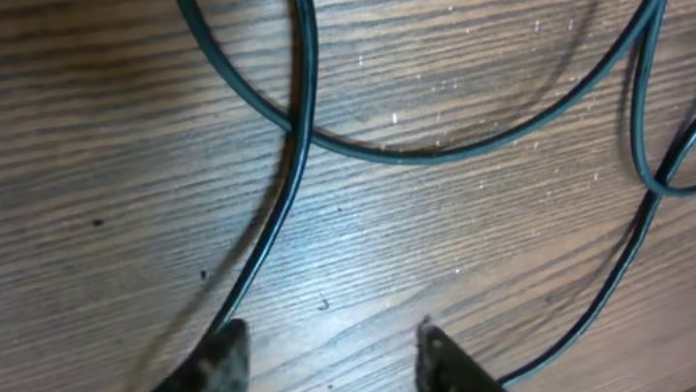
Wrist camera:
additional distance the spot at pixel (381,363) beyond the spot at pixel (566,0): 71 millimeters
